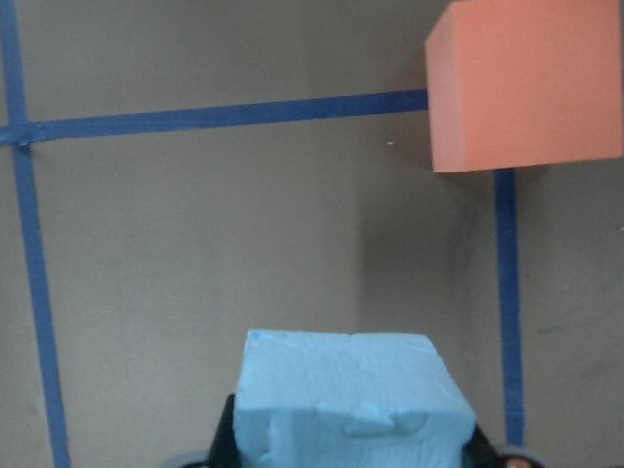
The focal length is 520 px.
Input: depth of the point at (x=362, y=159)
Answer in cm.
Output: ~25.9 centimeters
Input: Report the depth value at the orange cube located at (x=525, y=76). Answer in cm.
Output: ~19.1 centimeters
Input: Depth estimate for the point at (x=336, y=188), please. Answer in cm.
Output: ~26.1 centimeters
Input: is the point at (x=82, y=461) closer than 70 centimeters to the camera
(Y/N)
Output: Y
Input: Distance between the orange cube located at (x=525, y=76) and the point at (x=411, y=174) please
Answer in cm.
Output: ~7.9 centimeters
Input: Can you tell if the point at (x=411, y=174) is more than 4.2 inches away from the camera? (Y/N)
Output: Y
